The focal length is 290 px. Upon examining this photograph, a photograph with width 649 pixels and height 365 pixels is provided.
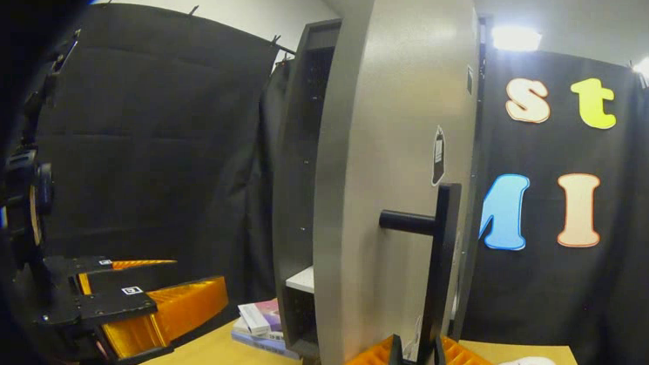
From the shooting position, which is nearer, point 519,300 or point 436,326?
point 436,326

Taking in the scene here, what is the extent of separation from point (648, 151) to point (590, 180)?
0.943 feet

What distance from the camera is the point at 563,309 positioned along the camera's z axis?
57.3cm

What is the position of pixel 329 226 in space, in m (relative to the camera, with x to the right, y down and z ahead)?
(0.002, 0.019, 0.103)

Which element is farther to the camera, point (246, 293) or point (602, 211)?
point (246, 293)

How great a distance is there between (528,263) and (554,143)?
499mm

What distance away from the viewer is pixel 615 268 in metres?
0.49

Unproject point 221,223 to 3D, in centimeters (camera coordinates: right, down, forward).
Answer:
(-36.6, 14.5, 91.8)

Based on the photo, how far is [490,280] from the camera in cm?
73.7

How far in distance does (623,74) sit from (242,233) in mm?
1726

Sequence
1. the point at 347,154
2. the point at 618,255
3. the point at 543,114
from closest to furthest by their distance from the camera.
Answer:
the point at 347,154 < the point at 618,255 < the point at 543,114

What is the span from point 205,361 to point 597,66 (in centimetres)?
169.4

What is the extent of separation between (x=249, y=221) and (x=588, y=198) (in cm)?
121.9

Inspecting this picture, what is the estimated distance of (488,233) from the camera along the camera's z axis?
772mm

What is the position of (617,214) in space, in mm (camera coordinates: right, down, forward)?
(944, 91, 529)

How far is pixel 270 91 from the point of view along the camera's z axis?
1.06 m

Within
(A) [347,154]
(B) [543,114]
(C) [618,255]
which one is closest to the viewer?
(A) [347,154]

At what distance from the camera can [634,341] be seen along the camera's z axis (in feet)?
0.89

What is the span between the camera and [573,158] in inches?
26.23

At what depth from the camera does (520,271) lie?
689 millimetres

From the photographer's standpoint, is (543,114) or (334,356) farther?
(543,114)

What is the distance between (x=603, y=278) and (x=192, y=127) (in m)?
1.46

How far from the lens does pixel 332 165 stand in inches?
4.04
